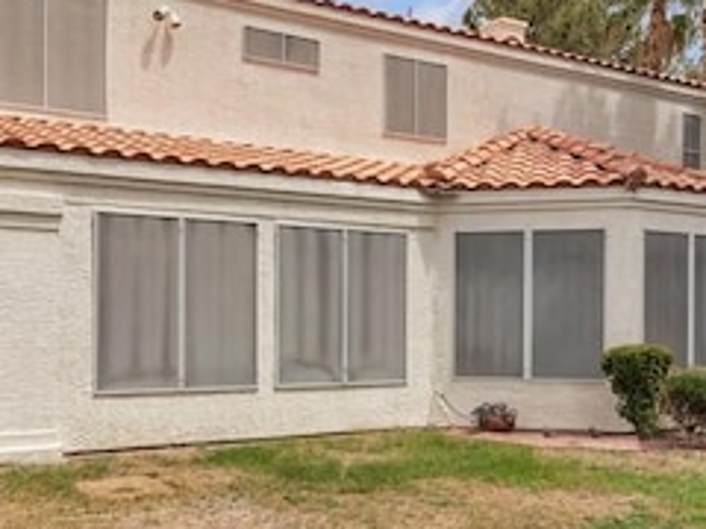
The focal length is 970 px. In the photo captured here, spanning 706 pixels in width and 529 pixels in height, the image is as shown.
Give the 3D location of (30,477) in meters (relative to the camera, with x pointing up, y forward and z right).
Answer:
(-2.65, 11.69, -4.00)

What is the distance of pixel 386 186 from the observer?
16.2 meters

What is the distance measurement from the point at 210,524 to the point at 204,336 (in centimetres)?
518

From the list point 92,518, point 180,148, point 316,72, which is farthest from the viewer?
point 316,72

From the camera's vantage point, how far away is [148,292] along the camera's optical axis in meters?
13.8

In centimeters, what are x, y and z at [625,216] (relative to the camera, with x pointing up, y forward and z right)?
(75, 1594, 439)

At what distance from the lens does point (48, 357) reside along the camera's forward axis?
42.2 ft

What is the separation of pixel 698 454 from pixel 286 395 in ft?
20.5

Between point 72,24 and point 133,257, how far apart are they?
4178mm

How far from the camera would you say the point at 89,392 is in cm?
1327

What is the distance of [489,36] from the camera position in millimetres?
21037

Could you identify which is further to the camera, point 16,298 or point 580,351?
point 580,351

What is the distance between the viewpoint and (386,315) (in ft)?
53.4

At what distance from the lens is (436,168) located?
57.6 ft

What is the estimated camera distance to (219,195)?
14.6 meters

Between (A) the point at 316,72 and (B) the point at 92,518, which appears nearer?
(B) the point at 92,518

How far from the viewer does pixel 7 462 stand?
12414 mm

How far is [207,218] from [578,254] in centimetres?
610

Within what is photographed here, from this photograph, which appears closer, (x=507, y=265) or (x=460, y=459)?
(x=460, y=459)

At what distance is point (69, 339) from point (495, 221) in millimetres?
7444

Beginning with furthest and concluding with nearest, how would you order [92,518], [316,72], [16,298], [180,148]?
[316,72]
[180,148]
[16,298]
[92,518]

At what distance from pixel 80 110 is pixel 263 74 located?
11.4 ft

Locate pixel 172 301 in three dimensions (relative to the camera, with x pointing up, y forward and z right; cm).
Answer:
(-56, 1402, -264)
